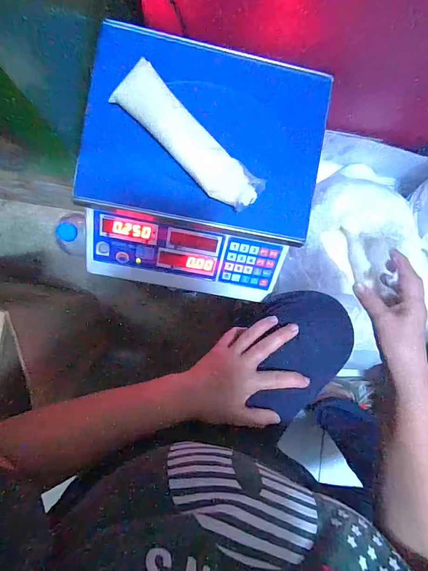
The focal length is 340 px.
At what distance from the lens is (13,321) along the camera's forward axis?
16.27 inches

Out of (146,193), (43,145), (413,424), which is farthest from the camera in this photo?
(43,145)

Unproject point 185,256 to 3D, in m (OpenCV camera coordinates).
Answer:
(-0.041, -0.042, 0.480)

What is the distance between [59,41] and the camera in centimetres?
74.3

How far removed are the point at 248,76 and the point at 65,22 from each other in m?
0.549

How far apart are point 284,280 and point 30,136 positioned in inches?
26.77

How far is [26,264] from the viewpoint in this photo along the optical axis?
32.55 inches

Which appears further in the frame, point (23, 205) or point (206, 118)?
point (23, 205)

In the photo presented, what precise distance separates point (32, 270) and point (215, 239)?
0.589m

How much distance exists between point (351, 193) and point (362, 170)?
23.4 centimetres

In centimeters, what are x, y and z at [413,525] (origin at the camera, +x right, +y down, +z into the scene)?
(19.7, 23.6, 33.1)

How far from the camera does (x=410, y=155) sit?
77.7cm

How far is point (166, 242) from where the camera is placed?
46.6cm

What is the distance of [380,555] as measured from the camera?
0.759ft

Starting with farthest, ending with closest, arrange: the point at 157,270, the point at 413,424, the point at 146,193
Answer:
the point at 157,270, the point at 146,193, the point at 413,424

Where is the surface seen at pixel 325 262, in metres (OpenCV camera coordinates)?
(0.220, -0.045, 0.662)

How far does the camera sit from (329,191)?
0.659m

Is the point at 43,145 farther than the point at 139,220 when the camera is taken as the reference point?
Yes

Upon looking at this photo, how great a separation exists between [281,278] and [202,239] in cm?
23.4

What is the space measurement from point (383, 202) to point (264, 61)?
383mm

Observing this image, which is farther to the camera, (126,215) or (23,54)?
(23,54)

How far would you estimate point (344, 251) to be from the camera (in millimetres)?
687

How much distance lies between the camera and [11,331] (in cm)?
41.3
